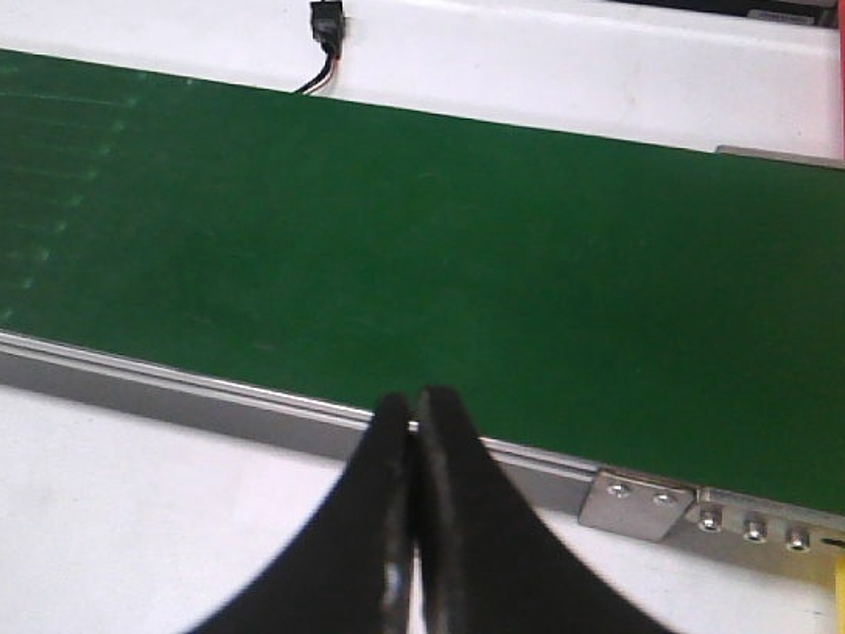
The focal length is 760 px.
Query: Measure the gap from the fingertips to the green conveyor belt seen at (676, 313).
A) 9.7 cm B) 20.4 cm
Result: B
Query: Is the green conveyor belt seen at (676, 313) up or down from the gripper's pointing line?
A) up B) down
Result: B
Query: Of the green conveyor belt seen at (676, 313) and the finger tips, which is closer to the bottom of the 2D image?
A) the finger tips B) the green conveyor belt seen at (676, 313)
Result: A
